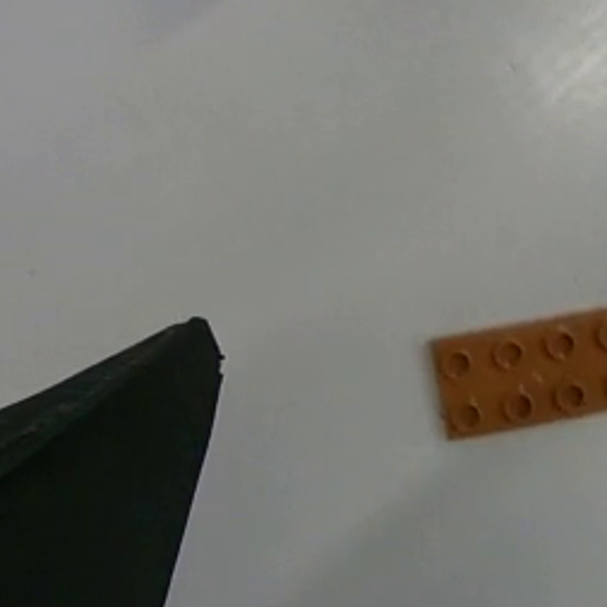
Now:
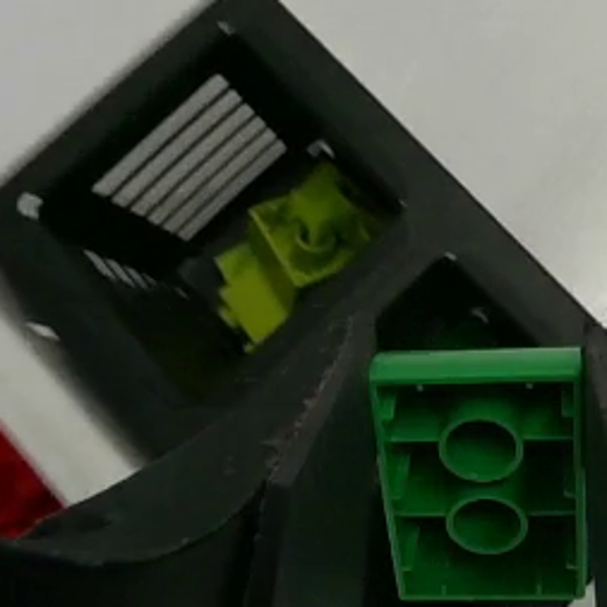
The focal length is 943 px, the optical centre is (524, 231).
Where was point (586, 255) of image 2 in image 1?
out of view
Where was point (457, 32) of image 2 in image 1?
out of view
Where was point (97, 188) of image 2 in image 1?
out of view
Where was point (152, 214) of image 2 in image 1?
out of view
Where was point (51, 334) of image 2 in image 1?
out of view
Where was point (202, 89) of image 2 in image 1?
out of view
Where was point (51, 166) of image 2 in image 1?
out of view
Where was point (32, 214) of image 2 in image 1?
out of view
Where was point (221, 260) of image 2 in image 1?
out of view
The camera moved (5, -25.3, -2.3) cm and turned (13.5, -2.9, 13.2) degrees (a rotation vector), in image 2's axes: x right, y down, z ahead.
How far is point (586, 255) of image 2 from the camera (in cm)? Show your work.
Match in image 1: out of view, so can't triangulate
Estimated depth: about 38.0 cm
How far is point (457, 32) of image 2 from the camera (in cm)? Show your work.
Match in image 1: out of view, so can't triangulate
Estimated depth: about 40.3 cm
